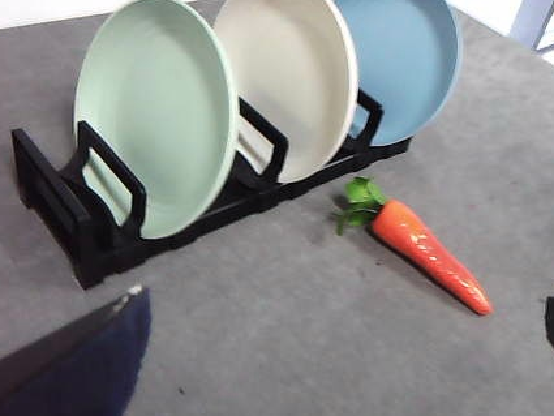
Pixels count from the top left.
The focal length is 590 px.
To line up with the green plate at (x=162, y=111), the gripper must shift left.
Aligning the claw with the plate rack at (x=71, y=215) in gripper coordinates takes 210 mm to the left and 105 mm down.
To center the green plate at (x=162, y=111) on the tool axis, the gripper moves 171 mm to the left and 53 mm down.
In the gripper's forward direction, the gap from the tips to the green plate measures 406 mm.
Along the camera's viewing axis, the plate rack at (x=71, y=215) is 443 mm out.
